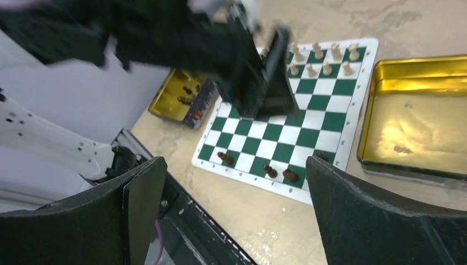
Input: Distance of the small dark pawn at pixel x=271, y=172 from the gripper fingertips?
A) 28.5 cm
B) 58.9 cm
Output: A)
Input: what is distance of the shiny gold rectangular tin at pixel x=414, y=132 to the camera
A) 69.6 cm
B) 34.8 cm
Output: B)
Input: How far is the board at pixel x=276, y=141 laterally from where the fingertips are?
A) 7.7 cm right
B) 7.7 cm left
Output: A)
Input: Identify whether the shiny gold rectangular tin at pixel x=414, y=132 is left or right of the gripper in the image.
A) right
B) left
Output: A)
